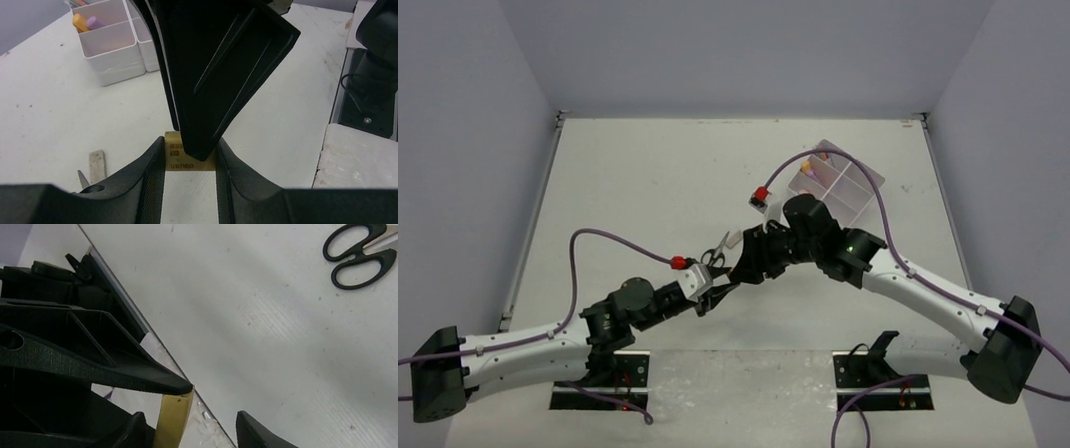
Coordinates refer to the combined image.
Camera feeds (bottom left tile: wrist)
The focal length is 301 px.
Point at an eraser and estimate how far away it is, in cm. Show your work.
Pixel: (172, 423)
Edges: (158, 417), (186, 423)
Size in the image = sqrt((186 - 158)^2 + (423 - 417)^2) = 29 px
Physical size ≈ 1.4 cm
Depth = focal length * physical size / size in the image = 301 * 1.4 / 29 = 14.5 cm
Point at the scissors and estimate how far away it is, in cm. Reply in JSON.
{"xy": [358, 254], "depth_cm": 26.1}
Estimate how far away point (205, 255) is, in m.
0.363
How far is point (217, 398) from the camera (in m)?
0.359
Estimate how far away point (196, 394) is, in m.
0.376
